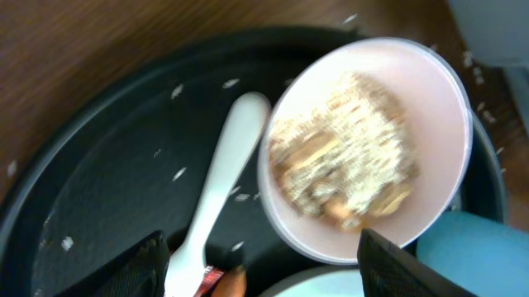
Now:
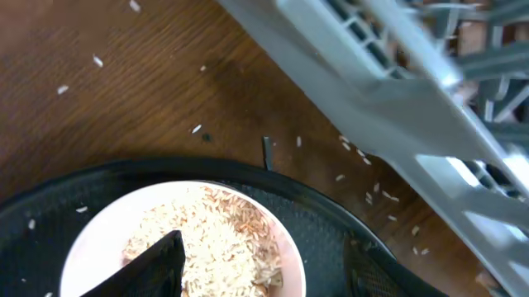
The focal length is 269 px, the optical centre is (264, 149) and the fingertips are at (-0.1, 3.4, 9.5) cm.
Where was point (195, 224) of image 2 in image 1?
[351, 108]
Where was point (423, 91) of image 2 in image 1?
out of view
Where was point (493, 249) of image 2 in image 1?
out of view
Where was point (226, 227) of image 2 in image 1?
[379, 114]
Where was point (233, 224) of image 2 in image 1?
[384, 112]
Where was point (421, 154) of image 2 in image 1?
out of view
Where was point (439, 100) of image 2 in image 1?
out of view
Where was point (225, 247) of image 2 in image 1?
[377, 132]
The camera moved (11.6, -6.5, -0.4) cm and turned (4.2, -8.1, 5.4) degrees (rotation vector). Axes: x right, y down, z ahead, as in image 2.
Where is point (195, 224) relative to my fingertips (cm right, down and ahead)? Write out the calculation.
Match in image 1: (351, 108)
Lens distortion: small
With the camera's turn undone = (351, 108) rotated by (-4.2, 8.1, -5.4) degrees = (391, 116)
Parallax in x = 391 − 195 = 196 px
Pixels from centre = 391 − 264 = 127 px
Depth = (focal length × move right − pixels from centre × move ahead) ÷ parallax = (269 × 11.6 − 127 × (-0.4)) ÷ 196 = (3120.4 − (-50.8)) ÷ 196 = 3171.2 ÷ 196 = 16.2 cm
Right of the camera = (x − centre x) × depth ÷ focal length = (195 − 264) × 16.2 ÷ 269 = -4.2 cm
Down from the camera = (y − centre y) × depth ÷ focal length = (224 − 149) × 16.2 ÷ 269 = 4.5 cm
From the fingertips = (right, down, depth) − fingertips = (-4.2, 4.5, 16.2) − (-0.1, 3.4, 9.5) = (-4.1, 1.1, 6.7) cm
Between the fingers? no
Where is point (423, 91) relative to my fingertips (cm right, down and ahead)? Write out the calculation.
Match in image 1: out of view, so can't triangulate
Estimated depth ≈ 8.7 cm
Right of the camera = (x − centre x) × depth ÷ focal length = (423 − 264) × 8.7 ÷ 269 = 5.1 cm
Down from the camera = (y − centre y) × depth ÷ focal length = (91 − 149) × 8.7 ÷ 269 = -1.9 cm
From the fingertips = (right, down, depth) − fingertips = (5.1, -1.9, 8.7) − (-0.1, 3.4, 9.5) = (5.2, -5.3, -0.8) cm
Between the fingers? no
